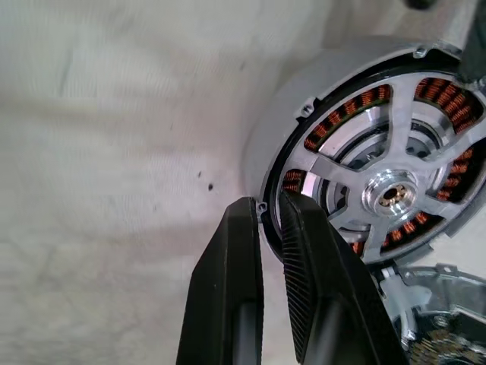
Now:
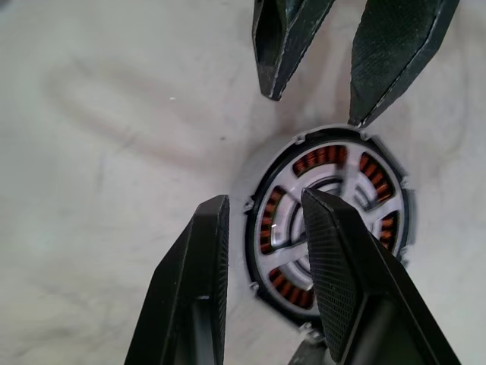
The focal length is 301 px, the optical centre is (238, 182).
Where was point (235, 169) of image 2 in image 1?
[254, 95]
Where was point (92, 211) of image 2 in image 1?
[50, 101]
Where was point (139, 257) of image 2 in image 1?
[107, 180]
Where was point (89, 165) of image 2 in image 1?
[57, 30]
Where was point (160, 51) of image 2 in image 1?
out of view
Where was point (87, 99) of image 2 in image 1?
out of view
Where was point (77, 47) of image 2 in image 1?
out of view
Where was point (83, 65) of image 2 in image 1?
out of view
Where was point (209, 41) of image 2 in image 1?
out of view
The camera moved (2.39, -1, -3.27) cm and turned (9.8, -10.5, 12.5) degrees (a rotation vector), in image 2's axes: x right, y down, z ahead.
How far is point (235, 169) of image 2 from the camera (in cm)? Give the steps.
Match in image 1: (254, 95)
Lens distortion: small
With the camera's turn undone = (254, 95) rotated by (-9.8, 10.5, -12.5) degrees = (295, 140)
Shift in x = 295 - 235 = 60 px
Pixels from centre = 295 - 238 = 57 px
Depth = (focal length × move right - pixels from centre × move ahead) / shift = (301 × 2.39 - 57 × (-3.27)) / 60 = (719.39 - (-186.39)) / 60 = 905.78 / 60 = 15.1 cm
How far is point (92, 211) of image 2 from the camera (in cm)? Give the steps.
Match in image 1: (50, 101)
Lens distortion: small
With the camera's turn undone = (50, 101) rotated by (-9.8, 10.5, -12.5) degrees = (116, 191)
Shift in x = 116 - 92 = 24 px
Pixels from centre = 116 - 238 = -122 px
Depth = (focal length × move right - pixels from centre × move ahead) / shift = (301 × 2.39 - (-122) × (-3.27)) / 24 = (719.39 - 398.94) / 24 = 320.45 / 24 = 13.4 cm
